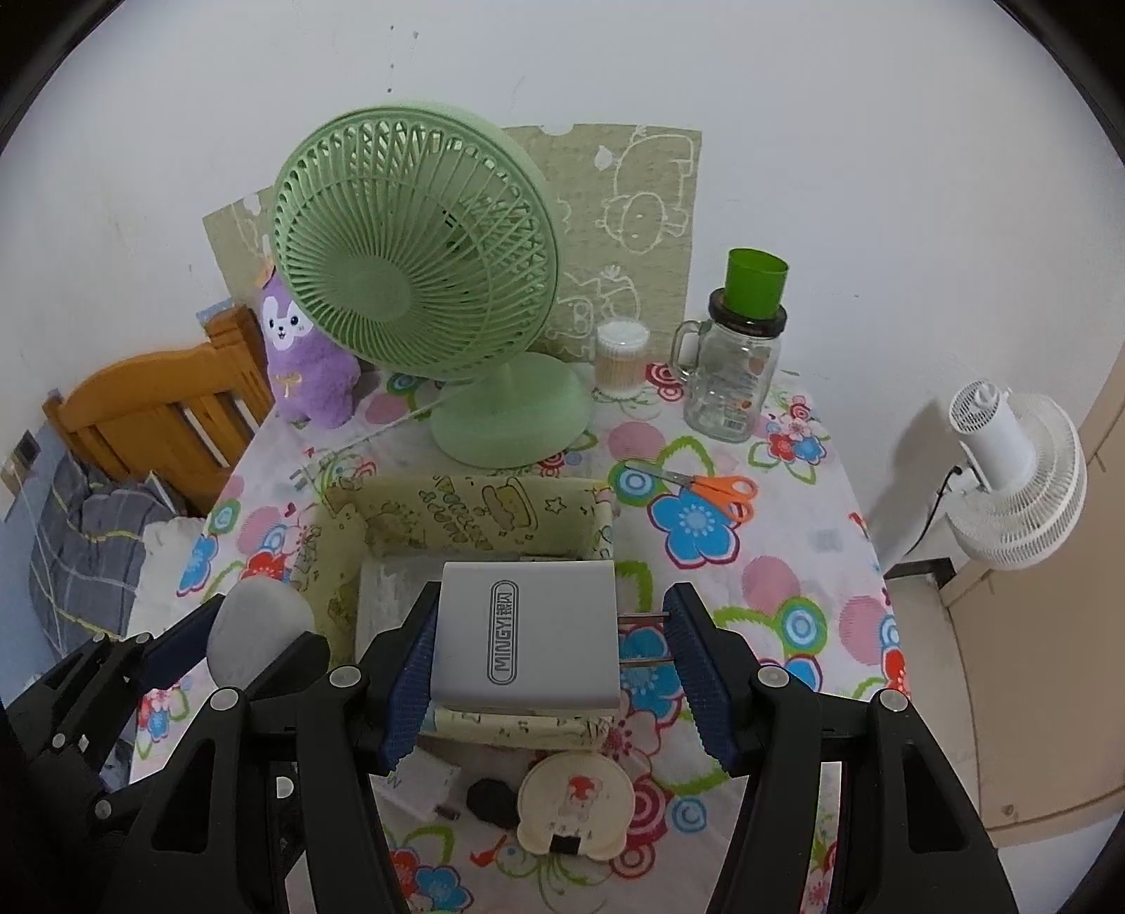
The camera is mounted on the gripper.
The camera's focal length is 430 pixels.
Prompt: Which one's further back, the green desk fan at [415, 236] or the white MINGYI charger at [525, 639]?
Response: green desk fan

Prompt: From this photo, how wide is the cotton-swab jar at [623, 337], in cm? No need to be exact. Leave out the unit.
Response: 5

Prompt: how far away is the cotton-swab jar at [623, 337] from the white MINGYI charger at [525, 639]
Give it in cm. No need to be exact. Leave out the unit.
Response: 38

